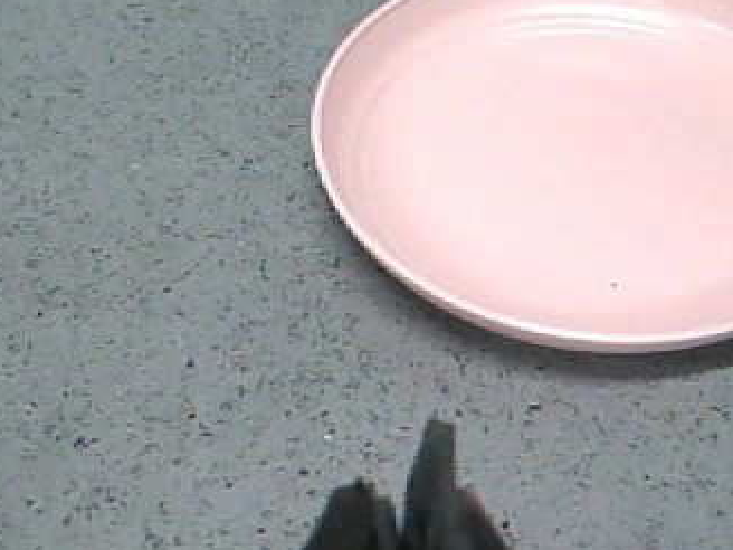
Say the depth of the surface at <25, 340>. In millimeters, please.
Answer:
about 351 millimeters
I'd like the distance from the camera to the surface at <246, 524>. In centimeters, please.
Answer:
about 30.6 centimeters
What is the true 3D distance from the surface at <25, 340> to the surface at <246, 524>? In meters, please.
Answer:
about 0.099 meters
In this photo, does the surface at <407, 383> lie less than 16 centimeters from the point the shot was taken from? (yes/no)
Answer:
no
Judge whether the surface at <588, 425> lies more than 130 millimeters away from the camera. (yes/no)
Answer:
yes
